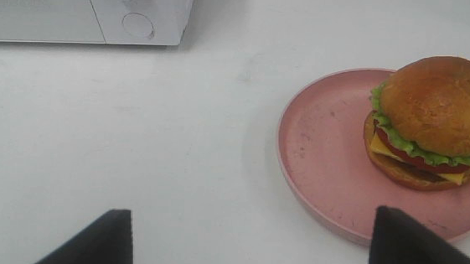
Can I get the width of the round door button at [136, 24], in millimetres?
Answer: 35
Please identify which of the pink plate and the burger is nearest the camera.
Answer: burger
